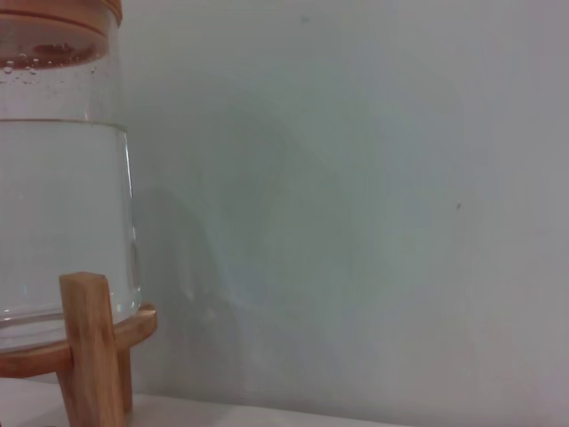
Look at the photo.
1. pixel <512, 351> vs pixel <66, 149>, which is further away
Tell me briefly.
Of the two, pixel <512, 351> and pixel <66, 149>, the farther is pixel <512, 351>.
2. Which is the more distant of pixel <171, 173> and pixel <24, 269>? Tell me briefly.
Of pixel <171, 173> and pixel <24, 269>, the more distant from the viewpoint is pixel <171, 173>.
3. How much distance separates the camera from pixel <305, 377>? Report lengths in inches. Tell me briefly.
From the lens, pixel <305, 377> is about 17.9 in away.
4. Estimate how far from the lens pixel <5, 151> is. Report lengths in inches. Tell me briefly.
From where the picture was taken, pixel <5, 151> is about 12.2 in away.
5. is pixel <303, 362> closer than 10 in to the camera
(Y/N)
N.
